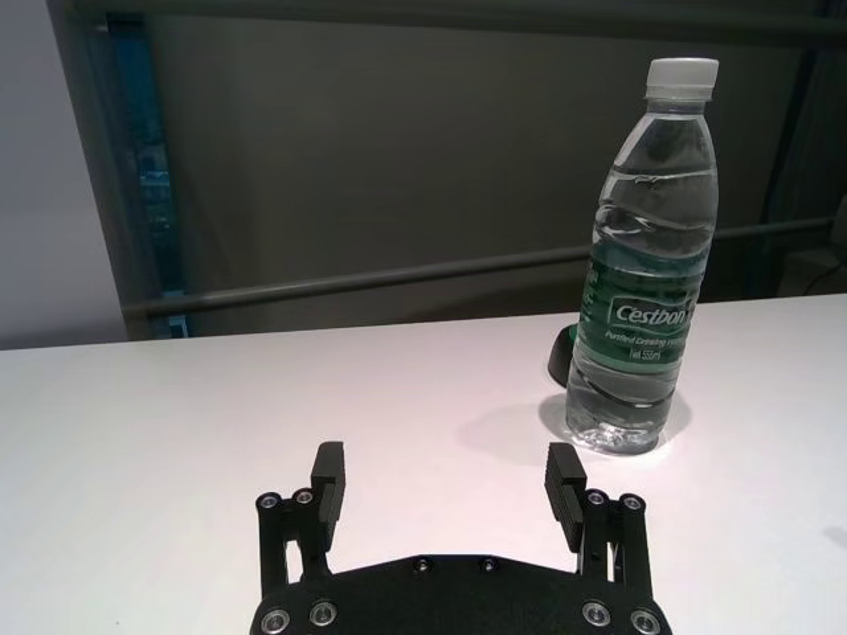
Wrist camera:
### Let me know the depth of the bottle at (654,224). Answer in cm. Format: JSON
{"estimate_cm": 27}

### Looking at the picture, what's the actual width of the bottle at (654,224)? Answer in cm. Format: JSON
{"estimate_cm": 6}

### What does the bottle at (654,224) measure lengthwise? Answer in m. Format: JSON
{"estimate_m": 0.23}

